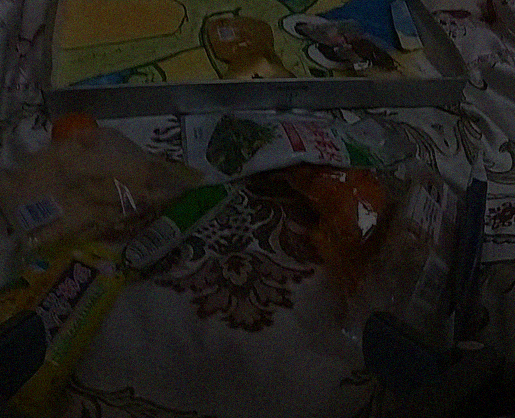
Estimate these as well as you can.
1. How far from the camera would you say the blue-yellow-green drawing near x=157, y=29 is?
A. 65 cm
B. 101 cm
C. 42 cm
C
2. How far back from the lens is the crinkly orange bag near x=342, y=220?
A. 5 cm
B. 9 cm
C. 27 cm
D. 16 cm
C
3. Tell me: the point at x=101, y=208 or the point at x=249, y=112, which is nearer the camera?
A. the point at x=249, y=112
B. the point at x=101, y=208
B
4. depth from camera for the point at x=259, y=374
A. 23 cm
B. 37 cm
A
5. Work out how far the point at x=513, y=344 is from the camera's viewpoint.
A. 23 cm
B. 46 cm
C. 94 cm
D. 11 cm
A
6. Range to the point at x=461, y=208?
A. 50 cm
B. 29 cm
B
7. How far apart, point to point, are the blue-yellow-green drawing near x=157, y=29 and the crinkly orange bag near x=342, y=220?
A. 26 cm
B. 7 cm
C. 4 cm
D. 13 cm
A
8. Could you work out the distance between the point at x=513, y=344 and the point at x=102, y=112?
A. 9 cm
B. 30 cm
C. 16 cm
B
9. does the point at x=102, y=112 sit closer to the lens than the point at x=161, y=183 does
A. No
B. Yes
A
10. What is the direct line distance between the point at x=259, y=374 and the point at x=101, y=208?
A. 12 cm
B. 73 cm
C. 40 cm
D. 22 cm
A
